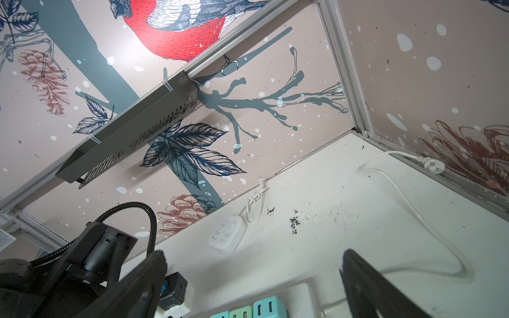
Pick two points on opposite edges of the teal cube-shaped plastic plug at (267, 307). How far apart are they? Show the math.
Physical size ~ 4.8 cm
Opposite edges: (253, 307), (285, 307)
Apparent size = 285 - 253 = 32 px
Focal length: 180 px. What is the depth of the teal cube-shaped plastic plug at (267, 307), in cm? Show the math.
Distance = focal length * physical size / apparent size = 180 * 4.8 / 32 = 27.0 cm
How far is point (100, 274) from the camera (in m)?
0.249
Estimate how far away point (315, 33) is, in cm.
51.2
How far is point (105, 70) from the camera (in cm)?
51.9
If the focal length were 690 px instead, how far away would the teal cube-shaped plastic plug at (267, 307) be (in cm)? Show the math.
Distance = focal length * physical size / apparent size = 690 * 4.8 / 32 = 103.5 cm
